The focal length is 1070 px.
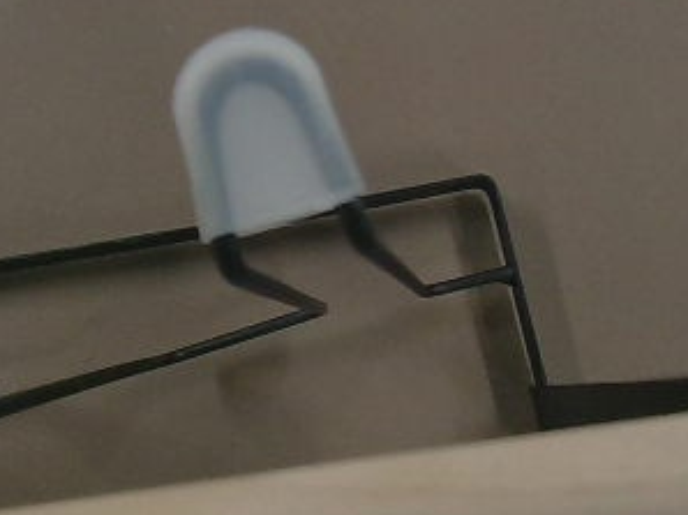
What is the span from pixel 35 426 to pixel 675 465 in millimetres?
216

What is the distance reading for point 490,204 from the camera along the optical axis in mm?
287

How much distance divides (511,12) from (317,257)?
8.6 centimetres

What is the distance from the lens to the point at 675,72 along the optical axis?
0.292 meters

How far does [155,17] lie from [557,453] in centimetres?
22.5

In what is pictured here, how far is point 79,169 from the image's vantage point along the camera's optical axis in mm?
295

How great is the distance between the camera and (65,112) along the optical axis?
0.297 m

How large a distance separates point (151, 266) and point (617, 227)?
0.126 m

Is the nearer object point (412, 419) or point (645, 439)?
point (645, 439)

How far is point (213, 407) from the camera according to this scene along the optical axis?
284 mm

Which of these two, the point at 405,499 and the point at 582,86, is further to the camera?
the point at 582,86

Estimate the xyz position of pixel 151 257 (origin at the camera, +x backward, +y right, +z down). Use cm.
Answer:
(-29.1, -5.3, 0.0)

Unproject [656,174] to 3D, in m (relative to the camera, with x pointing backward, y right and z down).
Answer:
(-0.289, 0.084, -0.022)

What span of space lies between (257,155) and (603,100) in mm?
183

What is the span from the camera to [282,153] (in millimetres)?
131

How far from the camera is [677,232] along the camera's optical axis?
0.286 metres

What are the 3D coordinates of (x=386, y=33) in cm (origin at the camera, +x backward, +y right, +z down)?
(-29.6, 1.2, -6.2)

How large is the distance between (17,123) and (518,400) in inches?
6.17

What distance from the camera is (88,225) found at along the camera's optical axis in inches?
11.54

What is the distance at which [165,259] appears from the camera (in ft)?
0.955
